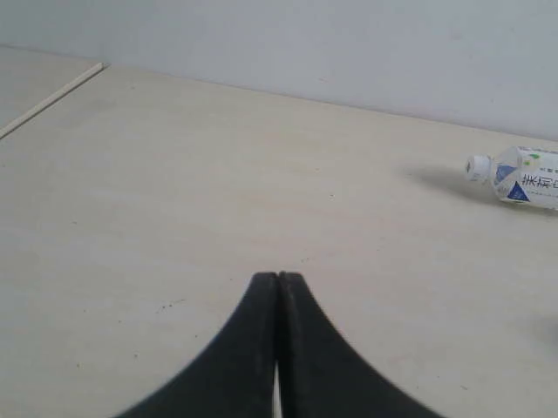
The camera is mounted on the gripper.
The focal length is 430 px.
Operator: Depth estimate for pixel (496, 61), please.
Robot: 60.3 cm
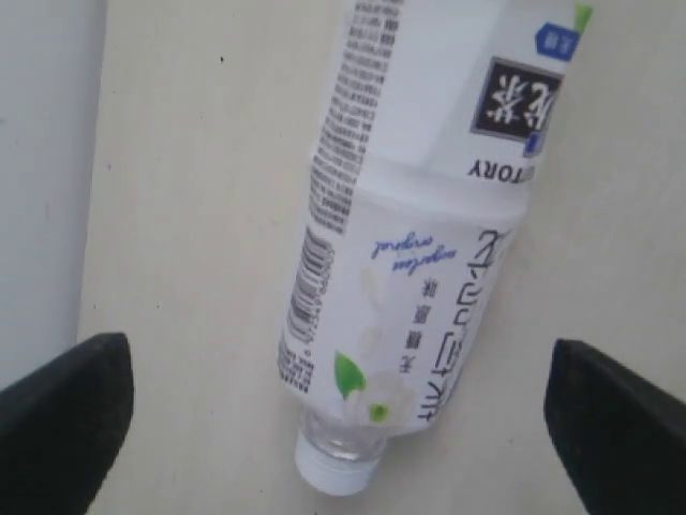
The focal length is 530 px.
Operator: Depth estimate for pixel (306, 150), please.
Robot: 20.9 cm
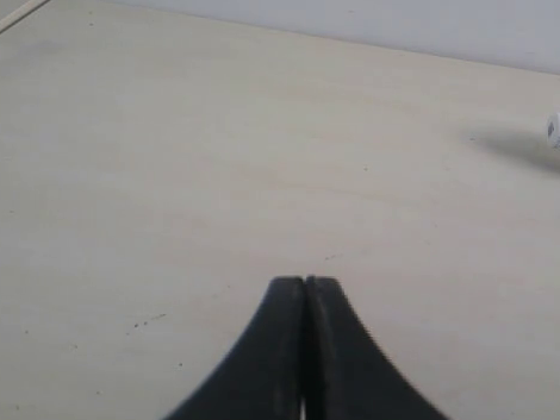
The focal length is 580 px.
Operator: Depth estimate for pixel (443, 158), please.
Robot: 48.4 cm
